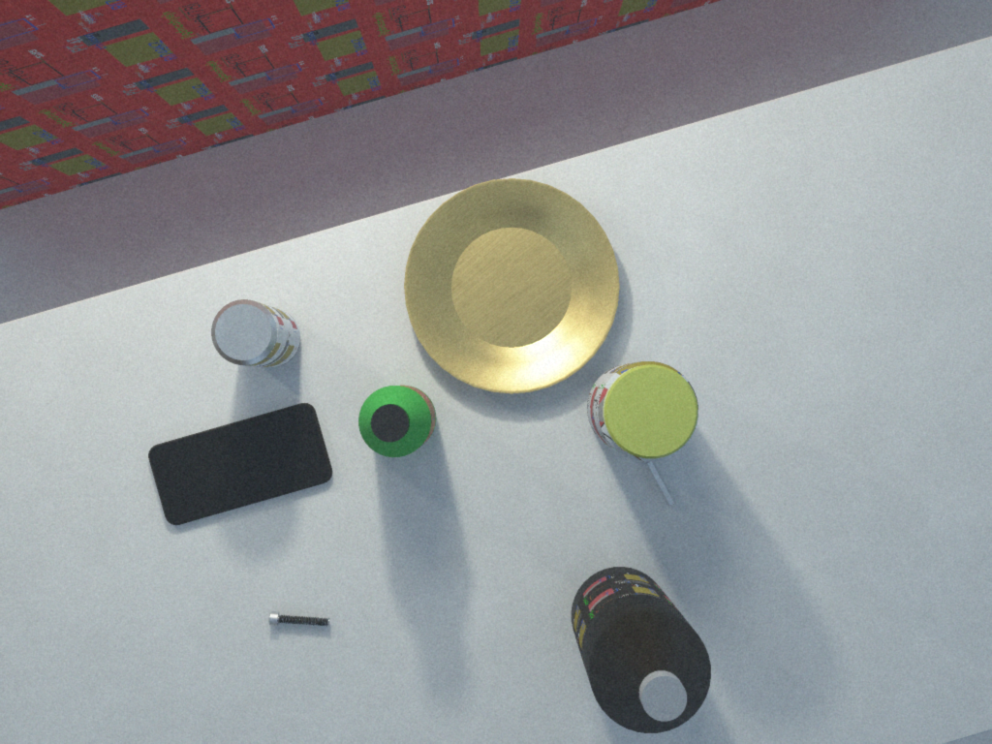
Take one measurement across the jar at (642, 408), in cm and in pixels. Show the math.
Real size ≈ 7.7 cm
Edges: (642, 361), (642, 460)
Size in pixels = 460 - 361 = 99 px
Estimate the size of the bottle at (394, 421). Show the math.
Real size ≈ 6.2 cm
Edges: (358, 421), (435, 421)
Size in pixels = 435 - 358 = 77 px
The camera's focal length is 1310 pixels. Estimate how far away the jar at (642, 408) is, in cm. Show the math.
Distance = focal length · real size / size in pixels = 1310 · 7.7 / 99 = 101.9 cm
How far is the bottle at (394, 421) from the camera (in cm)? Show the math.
Distance = focal length · real size / size in pixels = 1310 · 6.2 / 77 = 105.5 cm
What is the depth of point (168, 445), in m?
1.172
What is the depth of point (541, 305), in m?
1.178
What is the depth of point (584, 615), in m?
1.067
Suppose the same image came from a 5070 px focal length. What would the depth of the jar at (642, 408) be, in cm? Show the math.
Distance = focal length · real size / size in pixels = 5070 · 7.7 / 99 = 394.3 cm
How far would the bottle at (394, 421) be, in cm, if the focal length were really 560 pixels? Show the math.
Distance = focal length · real size / size in pixels = 560 · 6.2 / 77 = 45.1 cm
